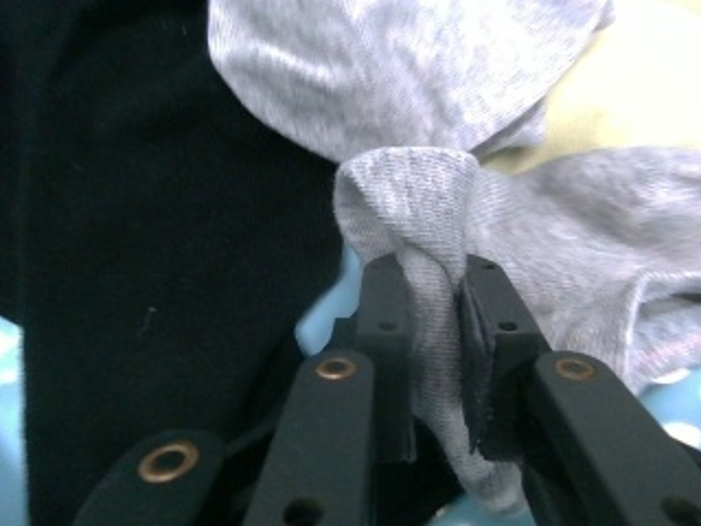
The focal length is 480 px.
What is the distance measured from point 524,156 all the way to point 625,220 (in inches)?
1.43

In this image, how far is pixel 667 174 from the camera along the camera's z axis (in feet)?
0.36

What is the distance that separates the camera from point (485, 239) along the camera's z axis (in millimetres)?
113

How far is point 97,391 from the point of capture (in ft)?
0.41

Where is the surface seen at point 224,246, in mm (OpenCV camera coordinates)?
(-34, -5, 132)

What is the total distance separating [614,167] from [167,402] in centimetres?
12.8

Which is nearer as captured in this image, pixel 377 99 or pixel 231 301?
pixel 377 99

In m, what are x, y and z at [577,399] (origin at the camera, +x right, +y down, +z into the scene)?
(0.031, 0.018, 0.062)

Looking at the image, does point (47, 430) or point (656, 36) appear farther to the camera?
point (656, 36)

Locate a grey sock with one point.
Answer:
(577, 239)

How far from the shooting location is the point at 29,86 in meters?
0.12

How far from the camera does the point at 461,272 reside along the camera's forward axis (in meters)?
0.10

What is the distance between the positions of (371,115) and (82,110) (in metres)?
0.07

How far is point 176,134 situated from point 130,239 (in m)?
0.03

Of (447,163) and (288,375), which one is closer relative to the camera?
(447,163)

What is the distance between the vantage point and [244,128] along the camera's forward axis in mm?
129

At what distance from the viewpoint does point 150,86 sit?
124 millimetres

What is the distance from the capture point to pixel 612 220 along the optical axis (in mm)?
114
